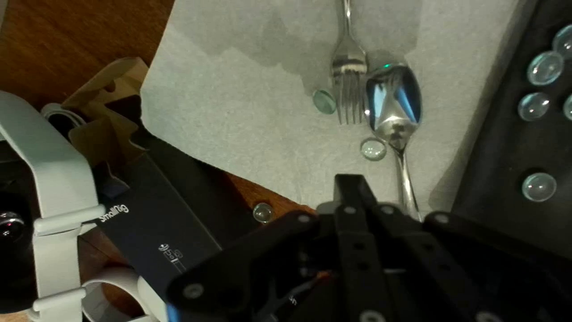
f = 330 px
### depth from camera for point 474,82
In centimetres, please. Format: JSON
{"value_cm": 22.5}

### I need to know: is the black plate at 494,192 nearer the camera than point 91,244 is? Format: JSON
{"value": true}

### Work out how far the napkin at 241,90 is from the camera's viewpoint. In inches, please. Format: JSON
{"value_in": 10.2}

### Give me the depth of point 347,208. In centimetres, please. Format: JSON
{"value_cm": 12.7}

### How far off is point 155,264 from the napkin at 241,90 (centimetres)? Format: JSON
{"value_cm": 15.2}

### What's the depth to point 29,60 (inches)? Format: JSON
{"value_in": 11.4}

